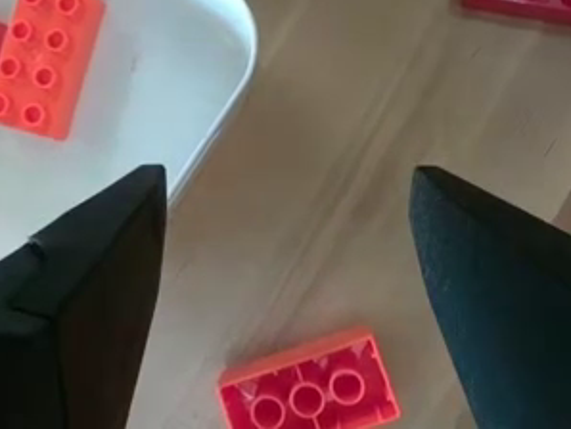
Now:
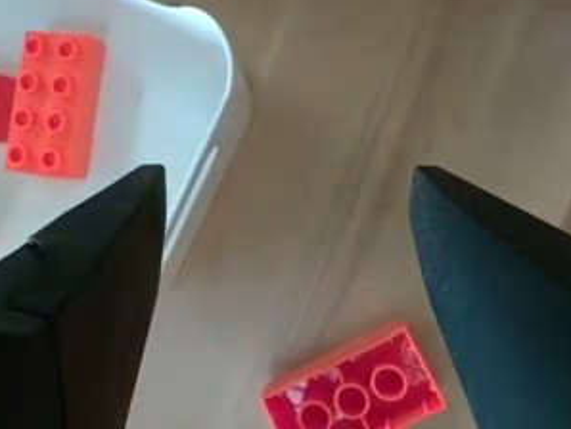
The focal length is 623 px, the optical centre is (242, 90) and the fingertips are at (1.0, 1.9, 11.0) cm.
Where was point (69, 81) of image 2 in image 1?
[66, 37]
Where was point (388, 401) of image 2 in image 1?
[343, 404]
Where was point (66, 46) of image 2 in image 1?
[67, 1]
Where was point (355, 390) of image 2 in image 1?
[312, 390]
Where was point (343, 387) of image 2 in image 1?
[301, 386]
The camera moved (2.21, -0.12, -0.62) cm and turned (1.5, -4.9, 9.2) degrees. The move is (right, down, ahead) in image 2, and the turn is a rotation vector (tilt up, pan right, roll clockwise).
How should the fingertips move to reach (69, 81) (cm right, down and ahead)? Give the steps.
In image 1: (66, 37)
Lens distortion: small
With the camera's turn undone = (66, 37) rotated by (-1.5, 4.9, -9.2) degrees = (118, 78)
Disparity in x = 118 - 69 = 49 px
Pixels from centre = 118 - 242 = -124 px
Depth = (focal length * move right - pixels from centre * move ahead) / disparity = (623 * 2.21 - (-124) * (-0.62)) / 49 = (1376.83 - 76.88) / 49 = 1299.95 / 49 = 26.5 cm
Right of the camera = (x - centre x) * depth / focal length = (69 - 242) * 26.5 / 623 = -7.4 cm
Down from the camera = (y - centre y) * depth / focal length = (81 - 90) * 26.5 / 623 = -0.4 cm
From the fingertips = (right, down, depth) - fingertips = (-7.4, -0.4, 26.5) - (1.0, 1.9, 11.0) = (-8.4, -2.3, 15.5) cm
Is that point where the fingertips would close? no
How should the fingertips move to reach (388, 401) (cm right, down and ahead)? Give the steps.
In image 1: (343, 404)
Lens distortion: small
With the camera's turn undone = (343, 404) rotated by (-1.5, 4.9, -9.2) degrees = (453, 406)
Disparity in x = 453 - 388 = 65 px
Pixels from centre = 453 - 242 = 211 px
Depth = (focal length * move right - pixels from centre * move ahead) / disparity = (623 * 2.21 - 211 * (-0.62)) / 65 = (1376.83 - (-130.82)) / 65 = 1507.65 / 65 = 23.2 cm
Right of the camera = (x - centre x) * depth / focal length = (388 - 242) * 23.2 / 623 = 5.4 cm
Down from the camera = (y - centre y) * depth / focal length = (401 - 90) * 23.2 / 623 = 11.6 cm
From the fingertips = (right, down, depth) - fingertips = (5.4, 11.6, 23.2) - (1.0, 1.9, 11.0) = (4.4, 9.7, 12.2) cm
Is that point where the fingertips would close? no
